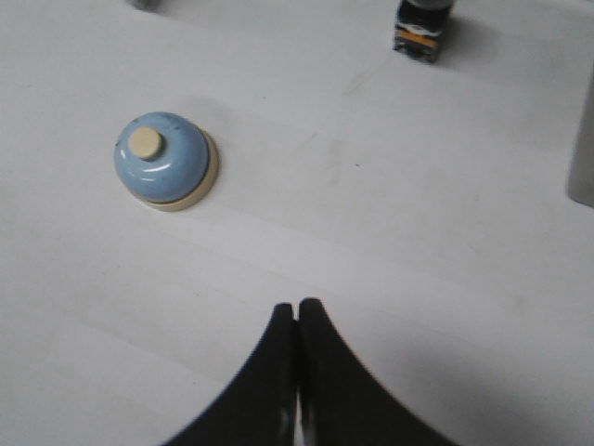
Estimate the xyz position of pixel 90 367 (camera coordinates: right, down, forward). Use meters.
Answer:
(-0.127, 0.097, 0.288)

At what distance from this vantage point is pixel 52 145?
32.5 cm

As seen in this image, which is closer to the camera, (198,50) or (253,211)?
(253,211)

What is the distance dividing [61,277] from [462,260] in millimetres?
257

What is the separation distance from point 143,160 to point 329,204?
0.118 m

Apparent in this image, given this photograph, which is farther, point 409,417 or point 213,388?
point 213,388

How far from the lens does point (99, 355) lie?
289 mm

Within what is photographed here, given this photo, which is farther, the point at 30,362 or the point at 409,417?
the point at 30,362

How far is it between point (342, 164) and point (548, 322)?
154mm

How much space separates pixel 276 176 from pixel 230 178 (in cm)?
3.1

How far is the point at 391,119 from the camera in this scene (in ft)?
1.002

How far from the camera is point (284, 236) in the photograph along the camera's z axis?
295mm

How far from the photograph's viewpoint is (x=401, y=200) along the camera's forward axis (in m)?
0.293

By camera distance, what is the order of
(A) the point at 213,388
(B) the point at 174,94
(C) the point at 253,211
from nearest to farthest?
1. (A) the point at 213,388
2. (C) the point at 253,211
3. (B) the point at 174,94

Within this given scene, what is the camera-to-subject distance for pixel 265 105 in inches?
12.43

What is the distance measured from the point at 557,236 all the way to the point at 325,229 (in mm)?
140

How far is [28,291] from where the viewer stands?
30.3 centimetres

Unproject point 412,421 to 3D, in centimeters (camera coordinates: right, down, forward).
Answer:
(1.7, 3.0, 6.6)

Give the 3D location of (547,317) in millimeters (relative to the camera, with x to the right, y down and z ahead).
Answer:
(148, 61, 269)

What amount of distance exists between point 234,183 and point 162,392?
5.40 inches

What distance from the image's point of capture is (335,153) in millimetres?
304

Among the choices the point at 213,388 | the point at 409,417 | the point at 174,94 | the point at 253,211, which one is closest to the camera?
the point at 409,417

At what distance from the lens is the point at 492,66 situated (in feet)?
1.006
